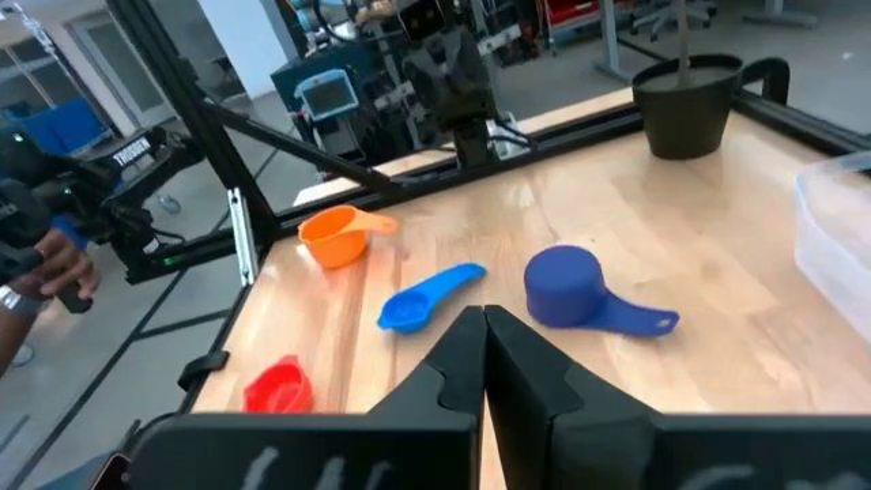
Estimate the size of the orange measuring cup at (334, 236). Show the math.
True span ≈ 9.3 cm
Edges: (310, 254), (369, 212)
Span in pixels = √((369 − 310)² + (254 − 212)²) = 72 px
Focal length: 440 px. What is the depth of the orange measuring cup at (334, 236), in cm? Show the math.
Depth = focal length × true span / span in pixels = 440 × 9.3 / 72 = 56.8 cm
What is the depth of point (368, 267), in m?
0.559
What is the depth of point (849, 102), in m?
1.920
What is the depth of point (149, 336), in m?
2.110
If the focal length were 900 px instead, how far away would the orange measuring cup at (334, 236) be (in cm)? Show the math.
Depth = focal length × true span / span in pixels = 900 × 9.3 / 72 = 116.2 cm
